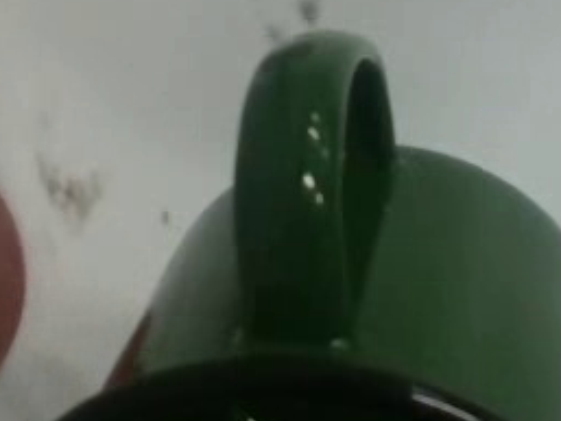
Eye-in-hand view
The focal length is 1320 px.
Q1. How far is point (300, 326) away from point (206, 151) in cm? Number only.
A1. 26.2

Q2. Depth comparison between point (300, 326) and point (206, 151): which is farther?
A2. point (206, 151)

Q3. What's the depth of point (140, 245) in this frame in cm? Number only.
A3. 39.6

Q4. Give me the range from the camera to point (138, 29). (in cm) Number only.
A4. 39.7

